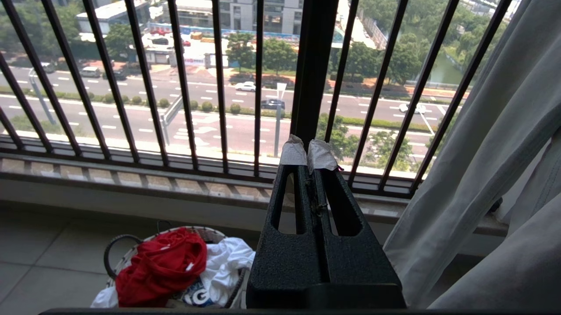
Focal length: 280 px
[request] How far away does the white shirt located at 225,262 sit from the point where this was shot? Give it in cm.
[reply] It's roughly 82.2cm from the lens.
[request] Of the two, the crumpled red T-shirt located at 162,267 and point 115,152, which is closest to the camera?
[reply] Looks like the crumpled red T-shirt located at 162,267.
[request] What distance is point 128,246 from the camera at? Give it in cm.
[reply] 123.6cm or so.
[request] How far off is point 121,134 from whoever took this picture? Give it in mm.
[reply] It's roughly 1161mm from the lens.
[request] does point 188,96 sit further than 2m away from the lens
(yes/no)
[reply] no
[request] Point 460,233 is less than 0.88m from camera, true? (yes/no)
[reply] yes
